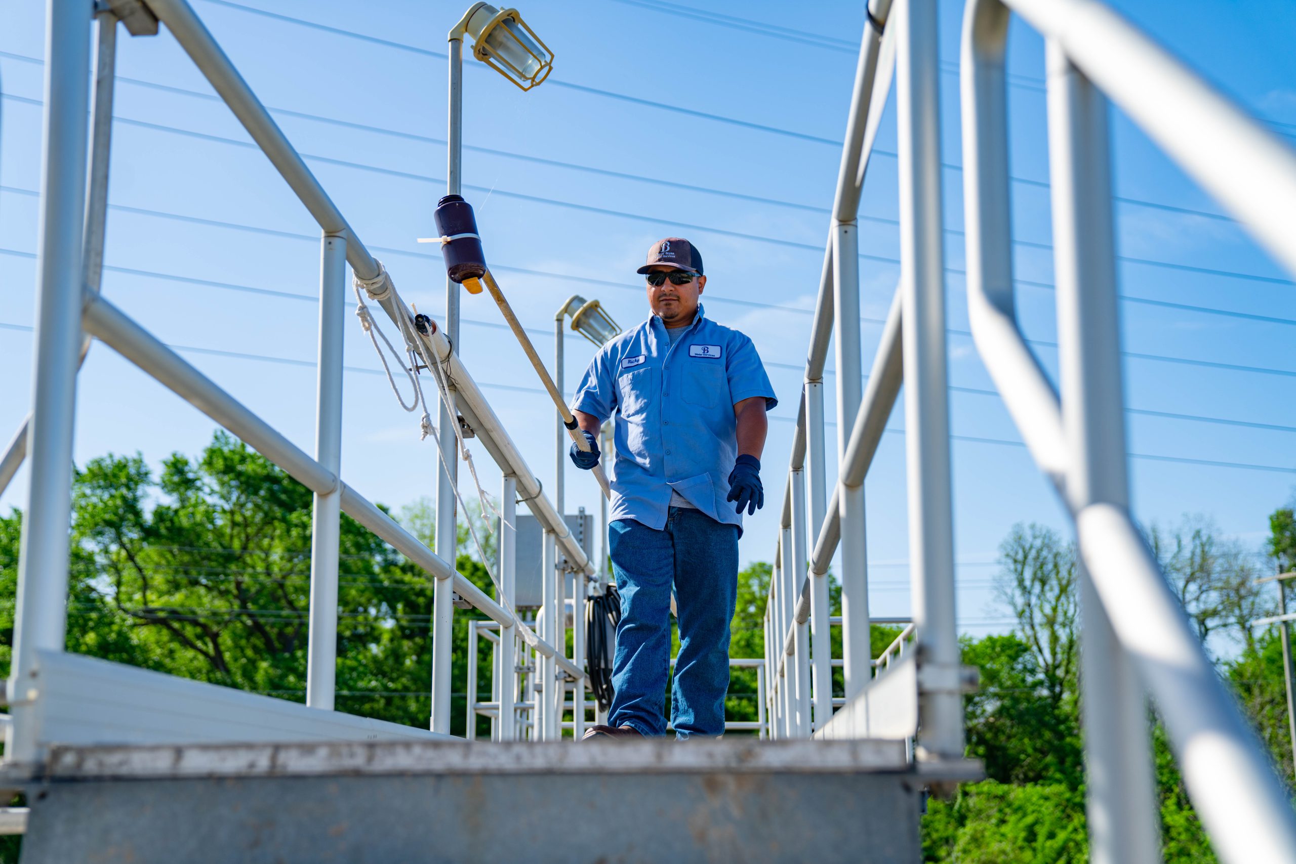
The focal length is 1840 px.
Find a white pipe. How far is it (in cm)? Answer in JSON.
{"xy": [271, 446], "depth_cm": 401.6}
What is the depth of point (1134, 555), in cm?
293.6
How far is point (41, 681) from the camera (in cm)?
328.9
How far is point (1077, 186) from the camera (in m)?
3.065
